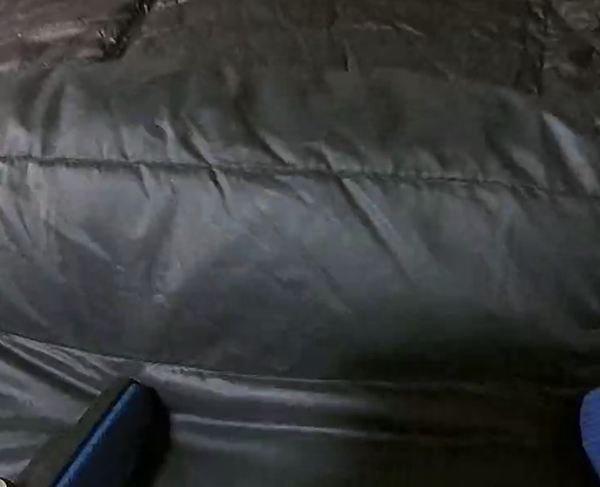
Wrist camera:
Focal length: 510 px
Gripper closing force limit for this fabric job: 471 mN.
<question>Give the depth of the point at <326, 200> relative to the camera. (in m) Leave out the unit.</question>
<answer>0.132</answer>
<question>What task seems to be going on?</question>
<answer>Possibly handling or folding puffy fabric</answer>
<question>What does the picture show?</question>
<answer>It shows a close view of dark, glossy, puffy fabric with a stitched seam, with a gripper finger at the lower left.</answer>
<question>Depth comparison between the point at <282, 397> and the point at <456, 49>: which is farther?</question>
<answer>point at <456, 49></answer>
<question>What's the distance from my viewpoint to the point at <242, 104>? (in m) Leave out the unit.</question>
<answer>0.161</answer>
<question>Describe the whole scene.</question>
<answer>Dark, shiny, wrinkled fabric fills most of the view, with a stitched seam running across a padded-looking section. A black and blue gripper finger reaches in at the bottom left, and a bit of something blue shows at the right edge. The material along the top looks darker and slightly brownish.</answer>
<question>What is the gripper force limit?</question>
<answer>The gripper closing force limit is 471 mN.</answer>
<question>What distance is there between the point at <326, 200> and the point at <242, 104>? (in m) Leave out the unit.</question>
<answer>0.051</answer>
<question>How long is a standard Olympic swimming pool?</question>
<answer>50 metres</answer>
